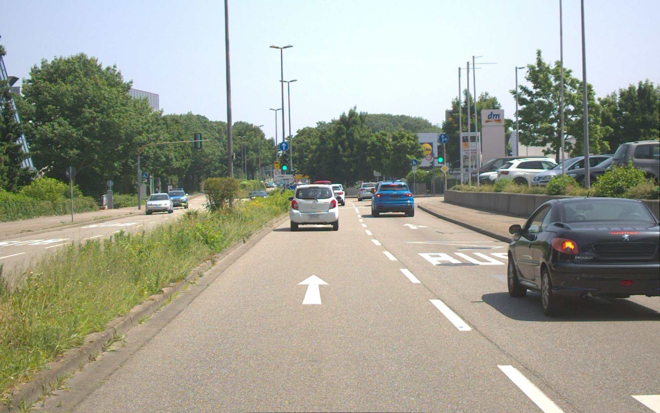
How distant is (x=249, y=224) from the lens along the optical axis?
30990 mm

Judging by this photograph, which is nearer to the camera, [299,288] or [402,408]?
[402,408]

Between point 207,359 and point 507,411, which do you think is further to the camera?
point 207,359

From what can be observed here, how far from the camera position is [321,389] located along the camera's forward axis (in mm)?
8757

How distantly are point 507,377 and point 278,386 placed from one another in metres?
1.88

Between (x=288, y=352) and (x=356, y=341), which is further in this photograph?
(x=356, y=341)

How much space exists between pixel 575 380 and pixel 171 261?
8.69m

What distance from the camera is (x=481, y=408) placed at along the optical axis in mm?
8108

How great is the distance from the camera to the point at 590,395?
8639 millimetres

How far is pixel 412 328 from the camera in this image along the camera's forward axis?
12628 millimetres

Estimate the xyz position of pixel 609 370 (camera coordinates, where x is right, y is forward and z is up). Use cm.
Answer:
(235, 984, -139)

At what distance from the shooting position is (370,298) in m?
16.1

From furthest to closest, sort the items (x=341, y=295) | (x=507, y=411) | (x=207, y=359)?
1. (x=341, y=295)
2. (x=207, y=359)
3. (x=507, y=411)

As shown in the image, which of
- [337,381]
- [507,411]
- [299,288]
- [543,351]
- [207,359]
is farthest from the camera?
[299,288]

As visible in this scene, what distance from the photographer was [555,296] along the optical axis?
1431 cm

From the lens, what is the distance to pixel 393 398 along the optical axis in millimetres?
8520

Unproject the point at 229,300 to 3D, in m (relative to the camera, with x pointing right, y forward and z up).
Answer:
(-1.29, 15.52, -1.29)

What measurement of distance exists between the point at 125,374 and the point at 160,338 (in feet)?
7.52

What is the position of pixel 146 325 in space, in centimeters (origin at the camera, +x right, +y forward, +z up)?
(-194, 1263, -131)

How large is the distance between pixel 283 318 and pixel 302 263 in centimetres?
939

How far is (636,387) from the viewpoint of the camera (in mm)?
8957

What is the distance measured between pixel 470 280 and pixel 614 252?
21.7 ft

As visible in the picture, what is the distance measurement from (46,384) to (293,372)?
2082 mm
